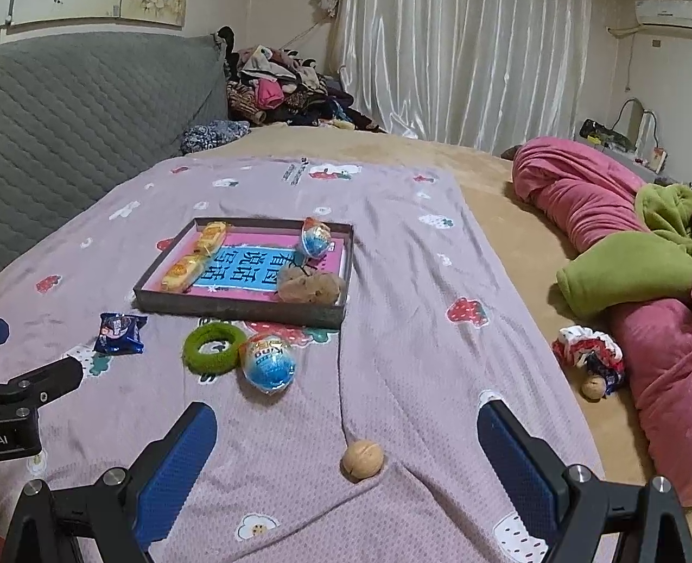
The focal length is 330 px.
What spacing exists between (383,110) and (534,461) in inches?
105.50

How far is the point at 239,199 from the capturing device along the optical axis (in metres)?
0.71

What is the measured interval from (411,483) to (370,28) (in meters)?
2.79

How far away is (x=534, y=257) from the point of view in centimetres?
62.3

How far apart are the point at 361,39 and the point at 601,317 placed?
2571mm

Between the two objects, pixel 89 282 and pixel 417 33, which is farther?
pixel 417 33

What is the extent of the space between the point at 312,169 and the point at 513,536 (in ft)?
3.09

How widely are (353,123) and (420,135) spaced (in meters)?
0.58

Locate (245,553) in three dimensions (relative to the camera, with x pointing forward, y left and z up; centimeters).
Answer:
(17.9, 7.7, -20.1)

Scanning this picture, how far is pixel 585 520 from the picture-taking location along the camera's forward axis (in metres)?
0.04

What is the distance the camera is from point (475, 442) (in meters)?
0.27

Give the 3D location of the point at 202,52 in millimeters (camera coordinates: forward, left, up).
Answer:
(1329, 748, 1221)

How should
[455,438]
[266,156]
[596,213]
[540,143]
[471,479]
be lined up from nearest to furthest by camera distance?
1. [471,479]
2. [455,438]
3. [596,213]
4. [540,143]
5. [266,156]

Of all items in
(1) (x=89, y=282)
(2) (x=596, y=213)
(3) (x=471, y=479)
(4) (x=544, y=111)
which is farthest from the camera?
(4) (x=544, y=111)

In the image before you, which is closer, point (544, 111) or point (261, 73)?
point (261, 73)

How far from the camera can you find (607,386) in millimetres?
320

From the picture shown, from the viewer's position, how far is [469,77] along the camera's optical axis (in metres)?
2.22

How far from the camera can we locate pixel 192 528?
0.19 m

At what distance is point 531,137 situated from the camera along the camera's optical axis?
2.47 meters

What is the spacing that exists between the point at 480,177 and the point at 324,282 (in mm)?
947

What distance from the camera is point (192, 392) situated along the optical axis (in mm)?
303

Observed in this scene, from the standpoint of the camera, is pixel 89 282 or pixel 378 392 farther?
pixel 89 282

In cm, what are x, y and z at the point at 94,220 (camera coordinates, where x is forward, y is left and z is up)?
(61.9, 59.7, 15.9)
